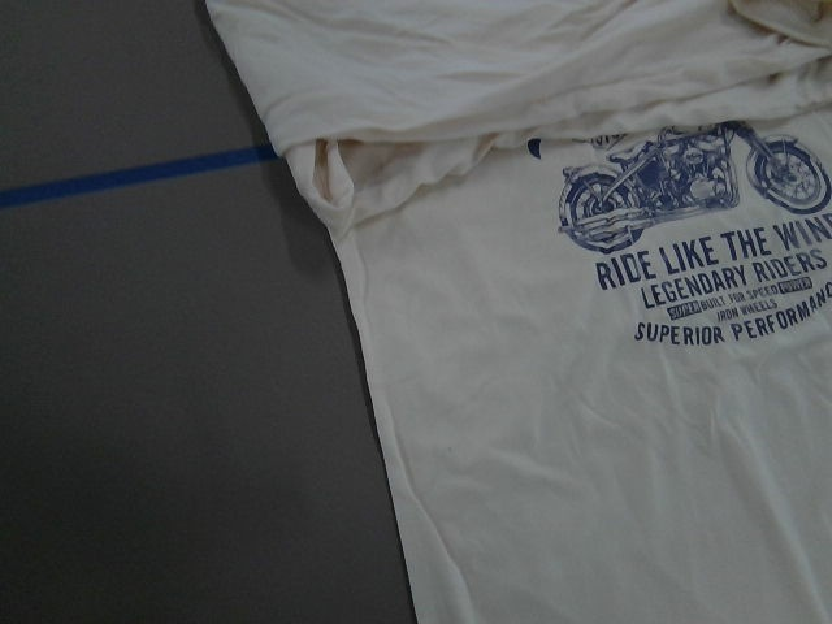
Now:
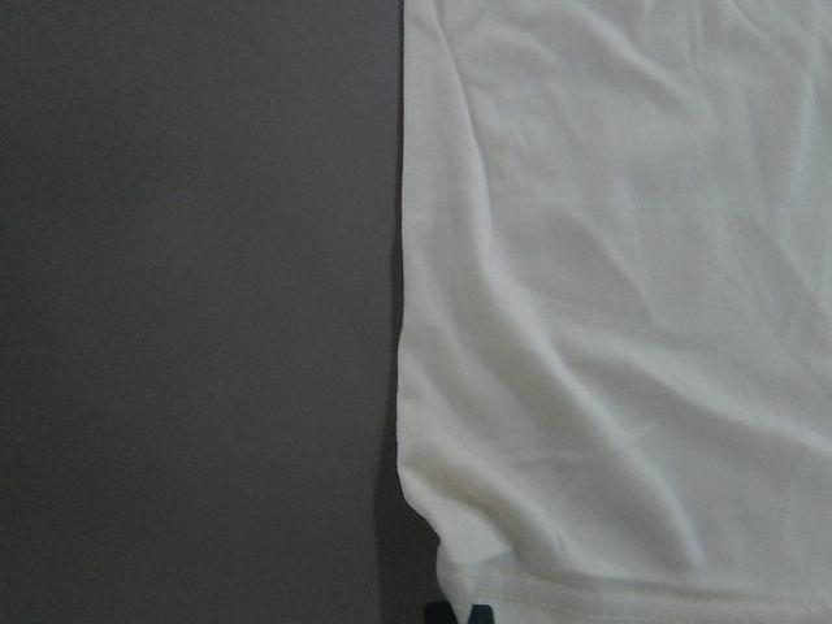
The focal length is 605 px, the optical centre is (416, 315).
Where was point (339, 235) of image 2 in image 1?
out of view
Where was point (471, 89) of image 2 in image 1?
[442, 524]
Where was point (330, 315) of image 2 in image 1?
out of view
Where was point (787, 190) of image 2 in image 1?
[655, 525]
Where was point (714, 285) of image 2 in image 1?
[623, 606]
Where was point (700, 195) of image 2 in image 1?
[600, 548]
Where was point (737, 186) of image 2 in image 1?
[622, 534]
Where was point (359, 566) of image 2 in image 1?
out of view
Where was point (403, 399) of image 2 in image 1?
out of view
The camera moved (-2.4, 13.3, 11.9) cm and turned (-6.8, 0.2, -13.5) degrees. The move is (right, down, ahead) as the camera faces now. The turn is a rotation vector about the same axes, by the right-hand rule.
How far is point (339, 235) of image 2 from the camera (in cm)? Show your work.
In image 1: out of view, so can't triangulate
Depth by eye ≈ 17.1 cm
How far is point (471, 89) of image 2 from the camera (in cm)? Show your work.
In image 1: (442, 524)
Lens distortion: small
Corrected for the turn = (442, 524) rotated by (6.8, -0.2, 13.5) degrees = (399, 447)
Parallax in y = 447 − 89 = 358 px
Pixels from centre = 447 − 315 = 132 px
Depth = (focal length × move down − pixels from centre × move ahead) / parallax = (605 × 13.3 − 132 × 11.9) / 358 = (8046.5 − 1570.8) / 358 = 6475.7 / 358 = 18.1 cm
